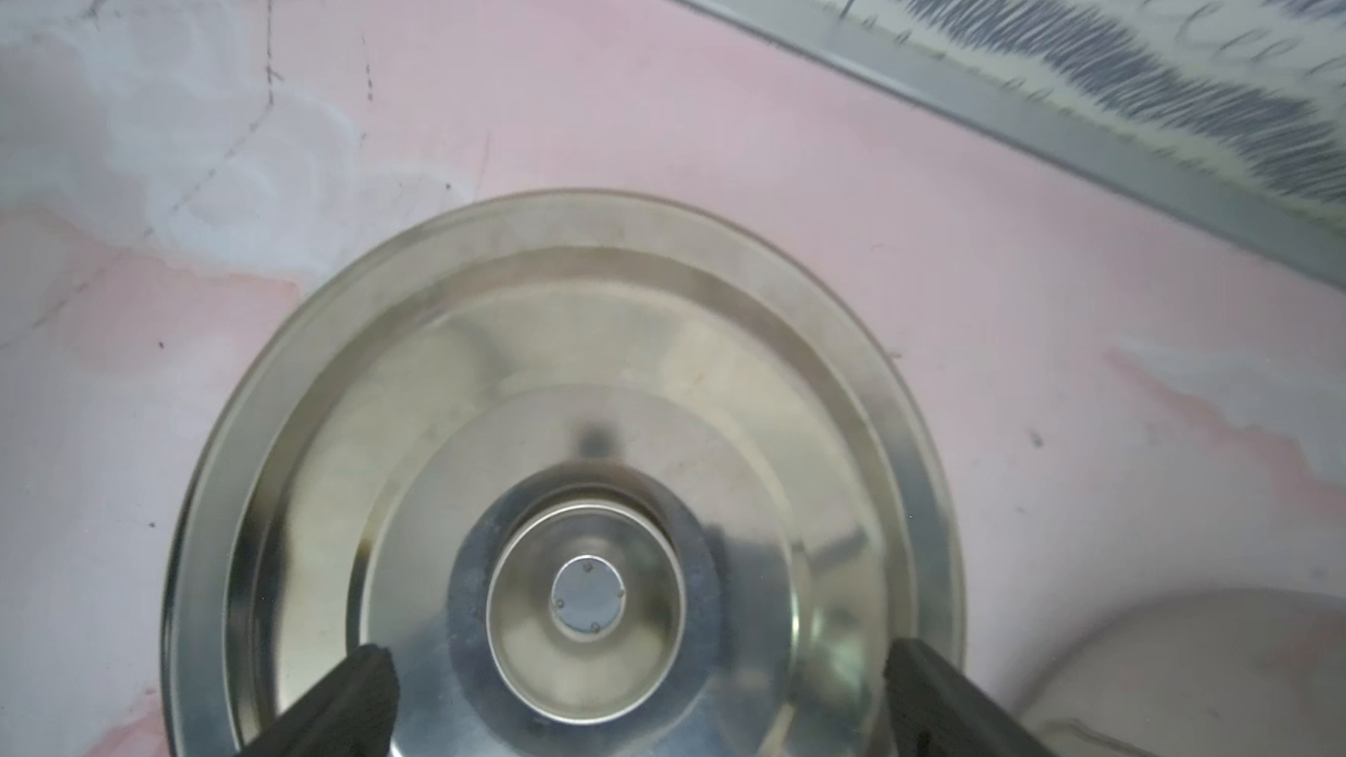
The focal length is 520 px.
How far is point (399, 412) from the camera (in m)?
0.177
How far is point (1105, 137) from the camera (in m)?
0.232
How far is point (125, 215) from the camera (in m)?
0.181
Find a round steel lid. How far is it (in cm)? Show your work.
Pixel: (569, 464)
Endpoints: (182, 521), (952, 521)
Size in pixels = 952 - 182 = 770 px
True size ≈ 26.3 cm
Depth = focal length * true size / size in pixels = 520 * 26.3 / 770 = 17.8 cm
